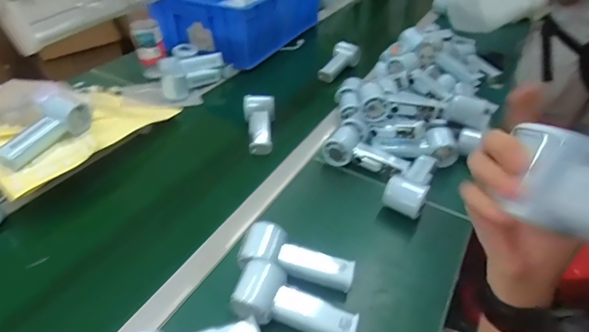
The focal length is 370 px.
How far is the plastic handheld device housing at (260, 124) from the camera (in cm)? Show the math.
Opposite edges: (259, 95), (259, 155)
Real size ≈ 12.1 cm
Size in pixels = 155 − 95 = 60 px
Distance from the camera = focal length × real size ÷ size in pixels = 370 × 12.1 ÷ 60 = 74.6 cm
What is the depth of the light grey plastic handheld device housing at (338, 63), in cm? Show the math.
Opposite edges: (353, 43), (327, 83)
Real size ≈ 12.5 cm
Size in pixels = √((353 − 327)² + (83 − 43)²) = 48 px
Distance from the camera = focal length × real size ÷ size in pixels = 370 × 12.5 ÷ 48 = 96.4 cm
